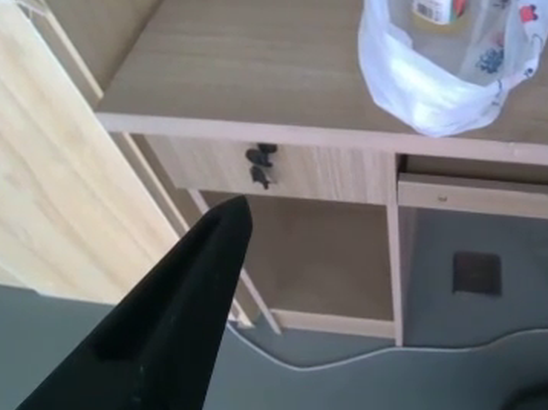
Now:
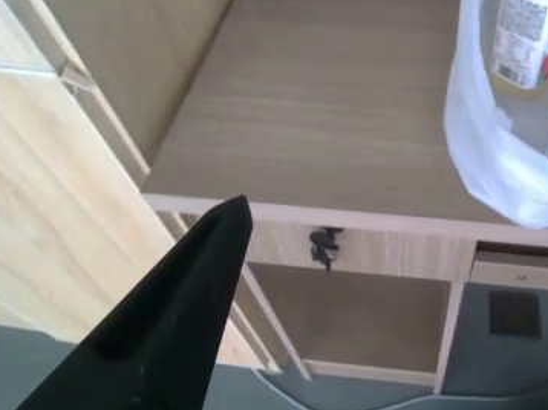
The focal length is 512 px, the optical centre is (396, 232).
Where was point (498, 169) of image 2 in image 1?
[391, 74]
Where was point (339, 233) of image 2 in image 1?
[273, 153]
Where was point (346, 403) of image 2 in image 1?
[314, 353]
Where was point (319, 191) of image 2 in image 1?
[250, 109]
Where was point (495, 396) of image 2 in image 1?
[455, 348]
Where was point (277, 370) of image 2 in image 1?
[249, 325]
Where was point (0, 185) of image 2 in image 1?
out of view
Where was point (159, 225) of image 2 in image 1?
[119, 155]
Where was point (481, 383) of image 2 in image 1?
[442, 335]
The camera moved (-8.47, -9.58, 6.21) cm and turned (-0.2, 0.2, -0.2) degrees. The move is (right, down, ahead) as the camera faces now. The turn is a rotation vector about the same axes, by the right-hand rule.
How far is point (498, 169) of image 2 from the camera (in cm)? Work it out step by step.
In image 1: (391, 74)
Lens distortion: small
Without the rotation = (391, 74) rotated by (0.2, -0.2, 0.2) degrees = (390, 72)
Disparity in x = 390 - 498 = -108 px
Pixels from centre = 390 - 396 = -6 px
Depth = (focal length * move right - pixels from centre * move ahead) / disparity = (512 * (-8.47) - (-6) * 6.21) / (-108) = (-4336.64 - (-37.26)) / (-108) = -4299.38 / (-108) = 39.8 cm
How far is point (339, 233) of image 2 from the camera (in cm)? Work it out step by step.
In image 1: (273, 153)
Lens distortion: small
Without the rotation = (273, 153) rotated by (0.2, -0.2, 0.2) degrees = (271, 151)
Disparity in y = 151 - 233 = -82 px
Pixels from centre = 151 - 232 = -81 px
Depth = (focal length * move down - pixels from centre * move ahead) / disparity = (512 * (-9.58) - (-81) * 6.21) / (-82) = (-4904.96 - (-503.01)) / (-82) = -4401.95 / (-82) = 53.7 cm
